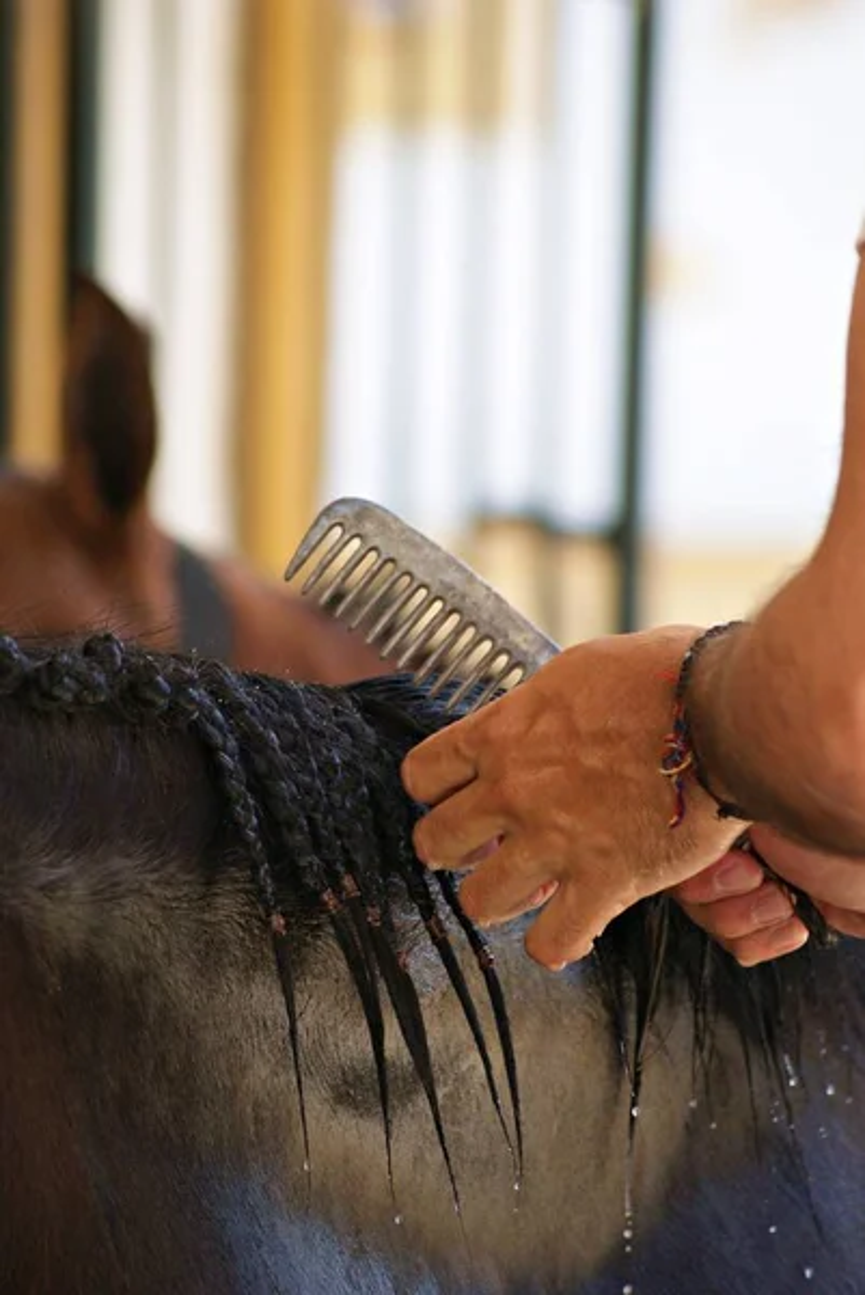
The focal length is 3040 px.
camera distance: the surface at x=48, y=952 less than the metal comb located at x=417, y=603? Yep
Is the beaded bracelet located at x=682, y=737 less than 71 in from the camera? Yep
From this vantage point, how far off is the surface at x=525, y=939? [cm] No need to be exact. 100 cm
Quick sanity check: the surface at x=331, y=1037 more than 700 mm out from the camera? Yep
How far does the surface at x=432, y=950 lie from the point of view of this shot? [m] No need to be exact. 0.98 m
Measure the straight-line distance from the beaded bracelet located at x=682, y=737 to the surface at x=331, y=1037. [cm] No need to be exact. 14 cm
